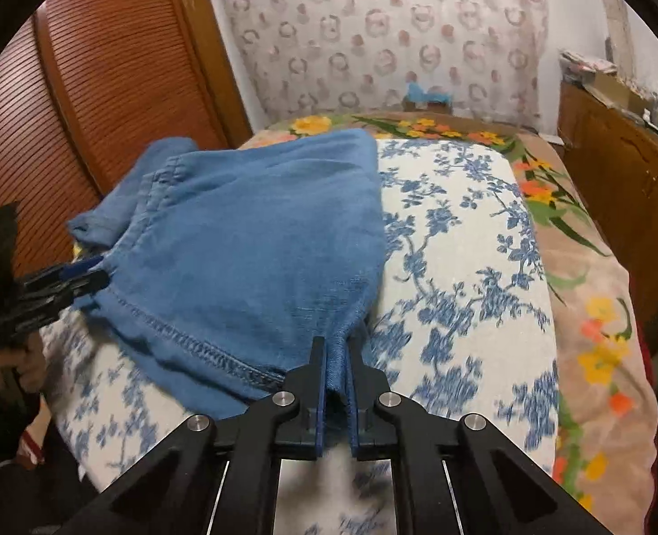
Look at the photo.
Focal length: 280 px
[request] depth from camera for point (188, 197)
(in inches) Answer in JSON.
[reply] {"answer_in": 10.8}
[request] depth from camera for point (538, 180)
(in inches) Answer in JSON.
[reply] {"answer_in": 25.5}
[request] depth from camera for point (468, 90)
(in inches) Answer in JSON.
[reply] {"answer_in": 55.7}
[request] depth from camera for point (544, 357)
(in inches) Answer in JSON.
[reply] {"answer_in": 4.8}
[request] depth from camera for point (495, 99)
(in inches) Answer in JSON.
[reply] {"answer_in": 53.5}
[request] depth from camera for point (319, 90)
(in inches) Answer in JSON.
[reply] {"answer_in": 70.8}
